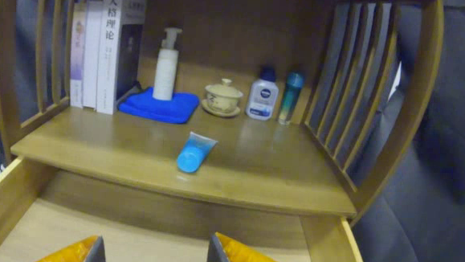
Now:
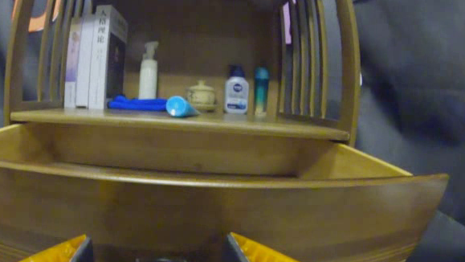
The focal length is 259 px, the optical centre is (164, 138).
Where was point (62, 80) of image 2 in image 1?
[66, 77]
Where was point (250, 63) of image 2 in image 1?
[286, 63]
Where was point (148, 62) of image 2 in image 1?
[167, 52]
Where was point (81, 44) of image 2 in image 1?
[87, 38]
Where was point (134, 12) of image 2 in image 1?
out of view
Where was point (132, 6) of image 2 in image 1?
out of view
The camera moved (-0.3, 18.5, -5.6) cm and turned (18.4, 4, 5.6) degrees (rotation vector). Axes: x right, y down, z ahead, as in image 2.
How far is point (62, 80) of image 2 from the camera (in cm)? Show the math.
In image 1: (66, 77)
Lens distortion: too large to triangulate
Depth by eye: about 51.9 cm
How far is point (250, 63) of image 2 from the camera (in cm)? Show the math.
In image 1: (286, 63)
Lens distortion: too large to triangulate
Depth by eye: about 62.9 cm
